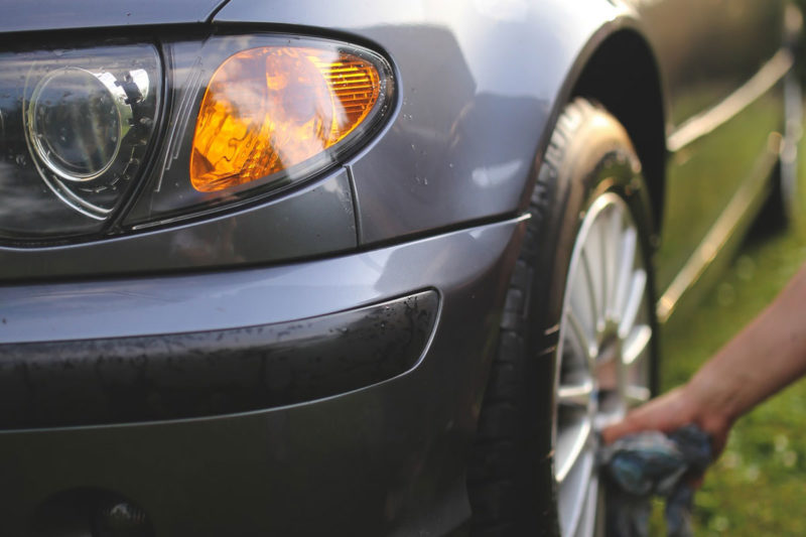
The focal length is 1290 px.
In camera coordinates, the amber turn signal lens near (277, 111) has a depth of 112.9 centimetres.
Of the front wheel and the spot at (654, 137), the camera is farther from the spot at (654, 137).
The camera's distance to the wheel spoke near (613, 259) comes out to 153.1 centimetres.
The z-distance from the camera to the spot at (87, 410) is 109.1 centimetres.
